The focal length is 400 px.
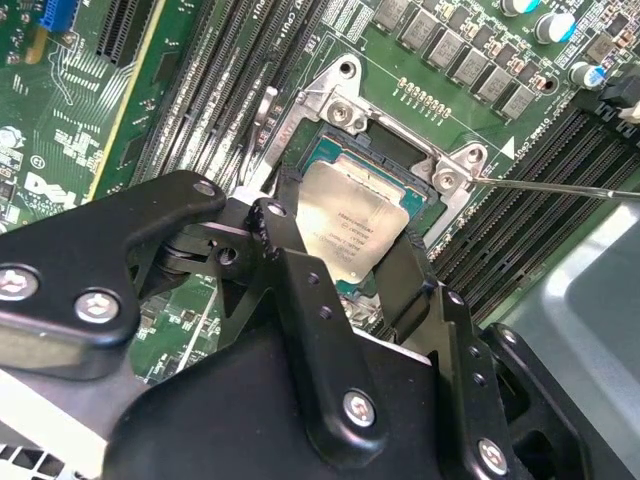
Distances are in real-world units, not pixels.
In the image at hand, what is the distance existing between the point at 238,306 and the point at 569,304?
0.449 feet

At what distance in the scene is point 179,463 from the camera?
5.1cm

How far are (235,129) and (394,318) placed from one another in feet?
0.284

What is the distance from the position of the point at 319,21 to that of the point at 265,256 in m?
0.080

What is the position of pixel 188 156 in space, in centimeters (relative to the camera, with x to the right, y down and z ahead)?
(-4.8, -3.0, 14.6)

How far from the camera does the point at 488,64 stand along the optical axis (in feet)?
0.428

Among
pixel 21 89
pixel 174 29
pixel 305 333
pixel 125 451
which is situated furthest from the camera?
pixel 21 89

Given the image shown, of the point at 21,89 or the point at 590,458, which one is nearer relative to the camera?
the point at 590,458

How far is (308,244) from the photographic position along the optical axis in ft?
0.503

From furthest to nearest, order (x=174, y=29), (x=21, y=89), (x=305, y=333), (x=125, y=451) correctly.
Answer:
(x=21, y=89) > (x=174, y=29) > (x=305, y=333) > (x=125, y=451)

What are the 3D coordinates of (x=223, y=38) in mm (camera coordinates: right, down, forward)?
(-31, -65, 128)

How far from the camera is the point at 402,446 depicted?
0.227 ft

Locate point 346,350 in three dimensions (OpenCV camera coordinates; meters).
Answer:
(0.005, 0.021, 0.075)

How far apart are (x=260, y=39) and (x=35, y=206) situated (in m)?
0.113

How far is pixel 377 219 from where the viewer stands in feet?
0.488

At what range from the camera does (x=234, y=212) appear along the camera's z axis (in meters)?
0.115

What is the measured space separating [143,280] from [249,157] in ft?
0.232

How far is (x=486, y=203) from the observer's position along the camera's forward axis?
15.6cm

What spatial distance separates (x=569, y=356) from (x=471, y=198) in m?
0.070

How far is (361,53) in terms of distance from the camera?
131 mm

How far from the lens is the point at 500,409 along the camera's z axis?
8.2 cm

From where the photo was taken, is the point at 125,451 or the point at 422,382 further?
the point at 422,382

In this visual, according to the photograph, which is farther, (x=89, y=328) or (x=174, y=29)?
(x=174, y=29)
